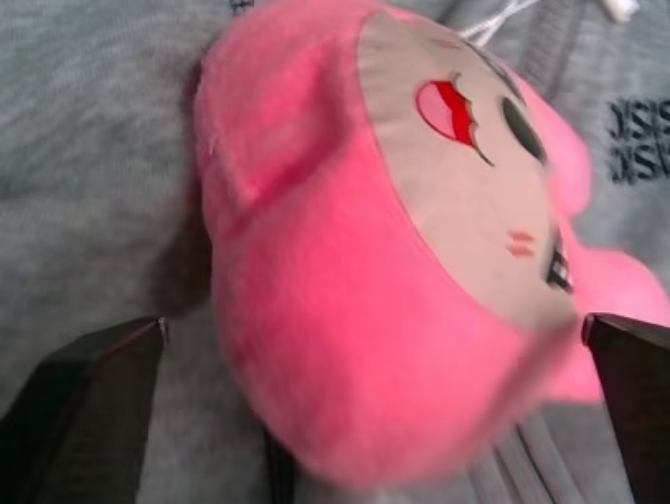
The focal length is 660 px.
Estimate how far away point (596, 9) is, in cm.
19.2
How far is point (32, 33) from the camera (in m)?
0.13
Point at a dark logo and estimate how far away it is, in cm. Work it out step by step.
Pixel: (654, 146)
Edge pixels: (653, 101), (656, 179)
Apparent size = sqrt((656 - 653)^2 + (179 - 101)^2) = 78 px
True size ≈ 2.4 cm
Distance from the camera = focal length * true size / apparent size = 660 * 2.4 / 78 = 20.3 cm
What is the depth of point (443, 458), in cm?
9.7
